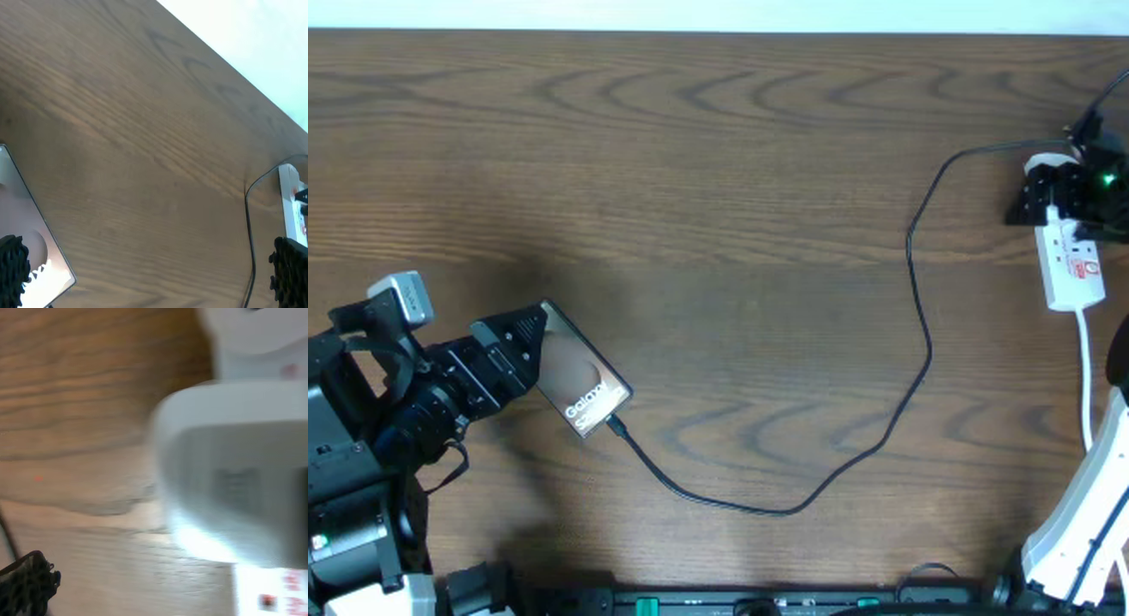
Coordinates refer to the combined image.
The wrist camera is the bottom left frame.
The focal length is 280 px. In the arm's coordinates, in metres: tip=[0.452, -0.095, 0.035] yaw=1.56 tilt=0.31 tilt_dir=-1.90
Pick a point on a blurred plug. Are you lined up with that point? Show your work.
Blurred plug: at (250, 455)
Going straight down, the gripper lands at: (206, 503)
Gap right in the image ~ 0.022 m
Gap up in the image ~ 0.045 m
Image right, in the arm's axes = (cos(yaw), sin(yaw)) = (cos(1.56), sin(1.56)) = (0.011, 1.000)
Image up, in the arm's axes = (-sin(yaw), cos(yaw)) = (-1.000, 0.011)
Move = gap right * image right + gap up * image up = 0.022 * (0.011, 1.000) + 0.045 * (-1.000, 0.011) = (-0.045, 0.022) m
Goal = tip + move = (0.452, -0.095) + (-0.045, 0.022) = (0.407, -0.073) m
Distance to move = sqrt((-0.045)**2 + 0.022**2) = 0.050 m
Lined up (within 0.02 m)? 0.050 >= 0.02, so no
